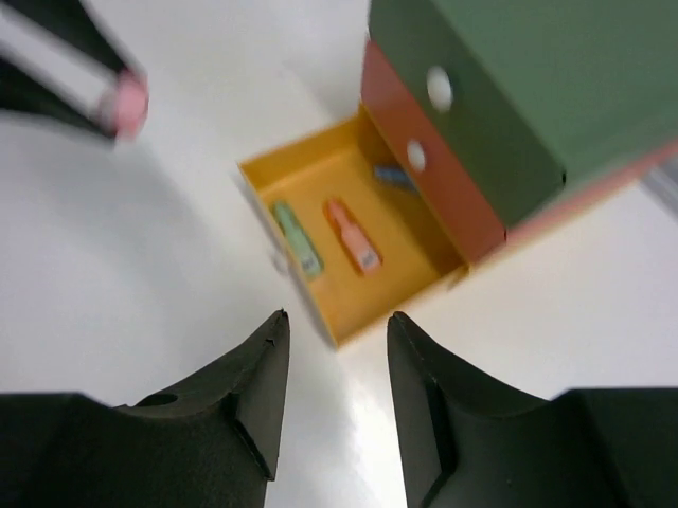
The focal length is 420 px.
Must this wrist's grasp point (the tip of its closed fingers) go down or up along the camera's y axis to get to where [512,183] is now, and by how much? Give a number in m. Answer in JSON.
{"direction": "up", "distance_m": 0.065}

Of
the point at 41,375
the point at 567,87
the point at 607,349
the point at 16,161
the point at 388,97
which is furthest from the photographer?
the point at 16,161

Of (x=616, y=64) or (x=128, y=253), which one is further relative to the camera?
(x=128, y=253)

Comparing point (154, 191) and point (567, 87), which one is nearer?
point (567, 87)

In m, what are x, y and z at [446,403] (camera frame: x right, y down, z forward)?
(0.017, 0.024, 0.070)

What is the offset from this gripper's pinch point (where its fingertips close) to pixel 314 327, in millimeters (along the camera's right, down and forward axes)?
(-27, 42, 237)

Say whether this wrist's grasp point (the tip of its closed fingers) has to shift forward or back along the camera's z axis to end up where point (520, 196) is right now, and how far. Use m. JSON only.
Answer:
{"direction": "forward", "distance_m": 0.087}

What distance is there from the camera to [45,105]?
0.177 m

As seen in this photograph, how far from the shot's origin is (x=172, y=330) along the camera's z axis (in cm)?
37.7

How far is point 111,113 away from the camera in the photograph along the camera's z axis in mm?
194

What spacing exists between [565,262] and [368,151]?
23.2 cm

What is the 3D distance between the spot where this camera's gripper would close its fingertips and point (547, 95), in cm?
16.2

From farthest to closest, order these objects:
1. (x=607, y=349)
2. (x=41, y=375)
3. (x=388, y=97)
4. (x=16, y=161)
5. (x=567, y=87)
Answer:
(x=16, y=161) > (x=607, y=349) > (x=41, y=375) > (x=388, y=97) > (x=567, y=87)

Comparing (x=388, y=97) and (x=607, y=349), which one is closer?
(x=388, y=97)

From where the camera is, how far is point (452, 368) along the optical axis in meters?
0.092

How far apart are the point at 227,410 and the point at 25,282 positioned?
1.383 feet

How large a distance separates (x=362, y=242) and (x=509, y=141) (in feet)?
0.649

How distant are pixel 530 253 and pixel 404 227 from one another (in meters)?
0.132

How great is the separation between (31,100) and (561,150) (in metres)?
0.238

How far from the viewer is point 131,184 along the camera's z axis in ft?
1.385

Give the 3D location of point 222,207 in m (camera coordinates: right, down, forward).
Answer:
(-0.125, -0.052, 0.420)

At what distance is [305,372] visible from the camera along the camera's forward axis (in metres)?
0.372

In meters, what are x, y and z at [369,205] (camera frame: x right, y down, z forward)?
(0.023, -0.054, 0.425)

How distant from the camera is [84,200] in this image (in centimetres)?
41.3

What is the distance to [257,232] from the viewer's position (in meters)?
0.413

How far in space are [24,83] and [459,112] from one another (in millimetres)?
217

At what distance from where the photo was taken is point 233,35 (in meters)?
0.494
